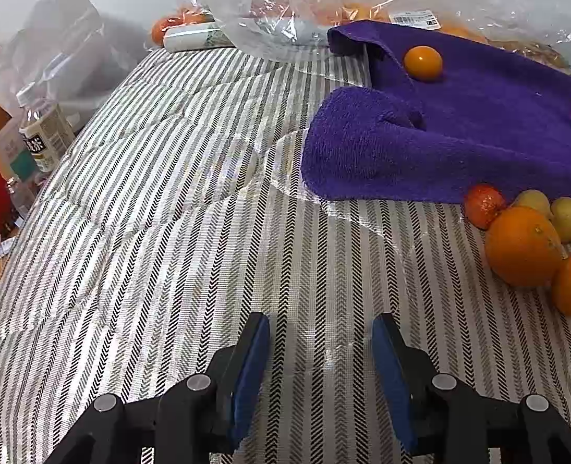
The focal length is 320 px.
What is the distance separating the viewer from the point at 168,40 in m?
0.300

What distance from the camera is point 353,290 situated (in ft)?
0.439

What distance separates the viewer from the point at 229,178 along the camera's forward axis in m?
0.179

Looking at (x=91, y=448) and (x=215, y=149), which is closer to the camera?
(x=91, y=448)

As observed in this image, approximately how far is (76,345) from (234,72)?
251 millimetres

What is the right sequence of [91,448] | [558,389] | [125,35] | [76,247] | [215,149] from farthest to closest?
1. [125,35]
2. [215,149]
3. [76,247]
4. [558,389]
5. [91,448]

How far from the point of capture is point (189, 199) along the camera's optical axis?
0.172 meters

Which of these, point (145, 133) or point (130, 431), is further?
point (145, 133)

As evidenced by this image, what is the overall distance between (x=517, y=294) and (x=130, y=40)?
1.970 feet

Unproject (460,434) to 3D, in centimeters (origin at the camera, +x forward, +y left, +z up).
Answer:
(4.8, -3.4, -4.1)

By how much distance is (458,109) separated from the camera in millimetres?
211

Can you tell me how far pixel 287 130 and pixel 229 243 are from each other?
94 mm

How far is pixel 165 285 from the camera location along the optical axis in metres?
0.139

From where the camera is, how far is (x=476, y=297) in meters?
0.126

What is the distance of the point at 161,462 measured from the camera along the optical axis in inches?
1.96

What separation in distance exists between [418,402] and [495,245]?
91 mm

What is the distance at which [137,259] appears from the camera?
0.489 ft

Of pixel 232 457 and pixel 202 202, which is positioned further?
pixel 202 202

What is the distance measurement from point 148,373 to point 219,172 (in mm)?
116

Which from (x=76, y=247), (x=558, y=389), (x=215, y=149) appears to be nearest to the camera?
(x=558, y=389)

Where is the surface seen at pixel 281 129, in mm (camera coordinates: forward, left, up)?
(205, 3, 68)

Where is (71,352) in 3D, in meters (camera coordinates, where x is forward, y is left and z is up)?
(0.119, 0.103, -0.055)

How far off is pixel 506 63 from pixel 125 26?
559mm
